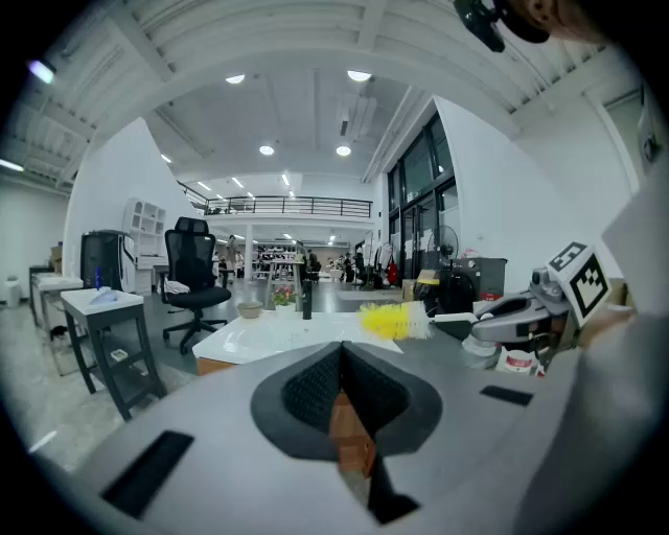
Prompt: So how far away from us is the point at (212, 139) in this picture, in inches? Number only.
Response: 122.6

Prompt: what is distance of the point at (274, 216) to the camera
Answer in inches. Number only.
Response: 224.8

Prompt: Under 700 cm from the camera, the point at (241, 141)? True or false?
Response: true

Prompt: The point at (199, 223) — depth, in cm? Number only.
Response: 133.3

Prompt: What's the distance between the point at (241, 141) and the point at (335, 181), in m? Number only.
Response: 3.719

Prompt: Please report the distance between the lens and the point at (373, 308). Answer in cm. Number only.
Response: 25.2

